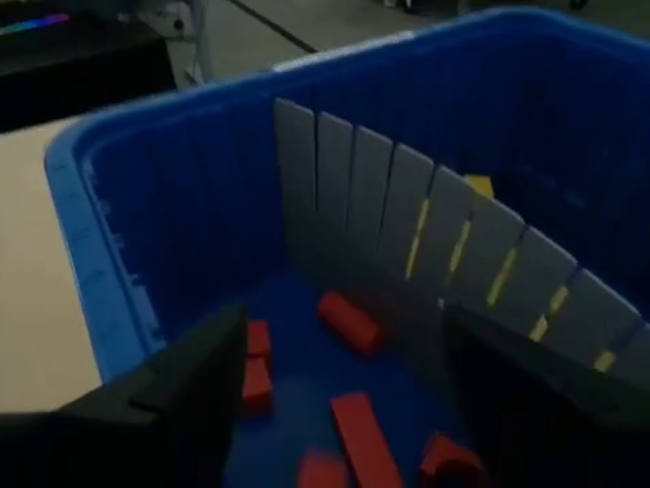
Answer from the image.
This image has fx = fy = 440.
in the cam frame, jaws up or down toward the red block at 370,458
down

Depth to the red block at 370,458, please. Give it in centimeters. Write numbers in words.
twenty-nine centimetres

Tell me whether the red block at 370,458 sits left of the fingers.
no

